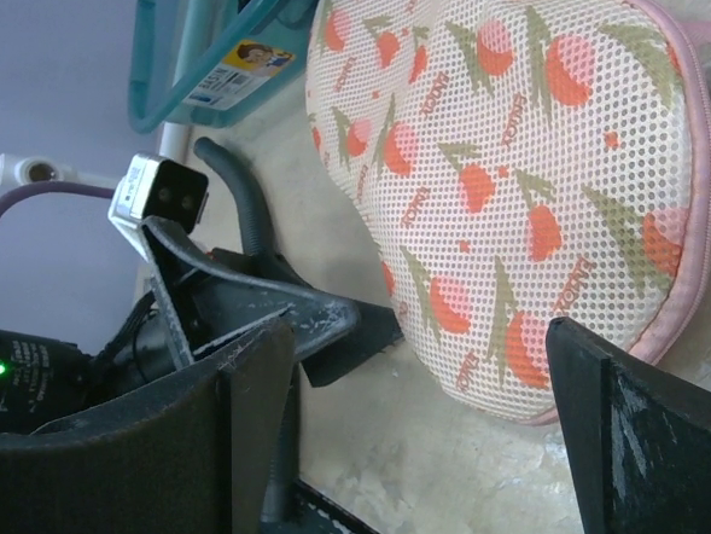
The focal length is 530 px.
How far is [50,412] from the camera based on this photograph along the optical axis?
0.288 metres

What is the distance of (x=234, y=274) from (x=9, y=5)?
68.7cm

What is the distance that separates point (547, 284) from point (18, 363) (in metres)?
0.256

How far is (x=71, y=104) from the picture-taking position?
77.6cm

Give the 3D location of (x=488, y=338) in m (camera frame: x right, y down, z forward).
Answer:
(0.054, 0.029, 0.209)

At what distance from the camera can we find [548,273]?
187 millimetres

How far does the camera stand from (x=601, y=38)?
0.171 m

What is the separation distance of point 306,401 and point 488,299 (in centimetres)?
22.5

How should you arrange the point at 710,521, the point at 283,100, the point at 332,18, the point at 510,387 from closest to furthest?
1. the point at 710,521
2. the point at 510,387
3. the point at 332,18
4. the point at 283,100

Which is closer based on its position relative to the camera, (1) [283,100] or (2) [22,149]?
(1) [283,100]

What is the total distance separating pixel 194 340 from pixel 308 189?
0.199m

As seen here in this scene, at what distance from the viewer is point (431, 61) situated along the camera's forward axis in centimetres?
25.1

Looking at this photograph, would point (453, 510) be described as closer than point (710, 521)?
No

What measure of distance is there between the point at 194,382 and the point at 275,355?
0.124 feet

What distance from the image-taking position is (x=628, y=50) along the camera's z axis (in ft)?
0.530

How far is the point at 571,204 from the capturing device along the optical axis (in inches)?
7.09

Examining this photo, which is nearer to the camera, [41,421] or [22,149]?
[41,421]

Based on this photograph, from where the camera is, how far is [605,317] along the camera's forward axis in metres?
0.167

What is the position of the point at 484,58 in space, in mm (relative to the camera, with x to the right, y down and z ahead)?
(57, -91, 224)

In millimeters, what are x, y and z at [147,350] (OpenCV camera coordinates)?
(-115, 47, 311)

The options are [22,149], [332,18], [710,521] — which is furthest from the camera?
[22,149]

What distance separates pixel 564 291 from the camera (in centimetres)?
18.0

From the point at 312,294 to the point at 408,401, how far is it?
0.329 feet
